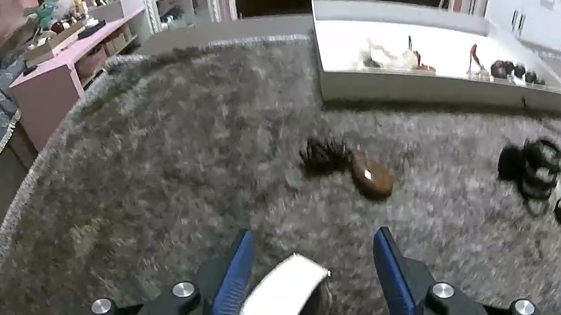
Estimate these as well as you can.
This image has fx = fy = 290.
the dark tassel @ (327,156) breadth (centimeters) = 2.4
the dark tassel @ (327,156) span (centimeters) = 3.5
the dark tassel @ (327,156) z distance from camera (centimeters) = 20.2
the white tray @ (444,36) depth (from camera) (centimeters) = 40.6
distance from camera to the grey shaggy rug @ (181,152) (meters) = 0.219
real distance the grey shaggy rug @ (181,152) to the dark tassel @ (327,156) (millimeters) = 118
